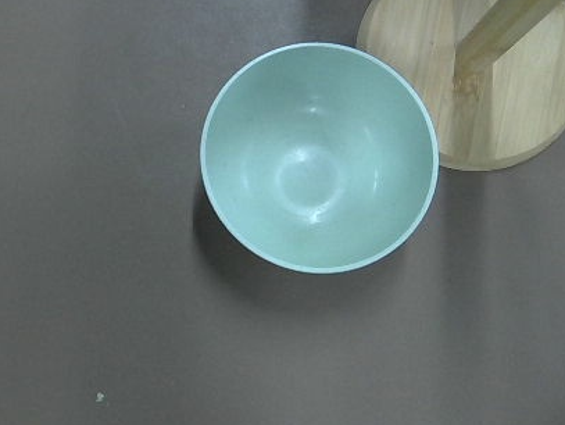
Give me the range from the camera to the spot at pixel (561, 397). Measure in inches. Return JSON.
Answer: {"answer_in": 16.3}
Please tell me the depth of the spot at pixel (204, 363) as seen from the camera. Measure in inches. Return JSON.
Answer: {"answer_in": 15.6}
For this image, determine the depth of the spot at pixel (544, 404). Measure in inches. Return JSON.
Answer: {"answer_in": 16.2}
Need depth of the spot at pixel (264, 50) from the camera. Measure in inches. Return JSON.
Answer: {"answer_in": 16.9}
Tell me if the spot at pixel (104, 392) is nearer to the camera than 7 in. Return JSON.
Answer: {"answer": false}
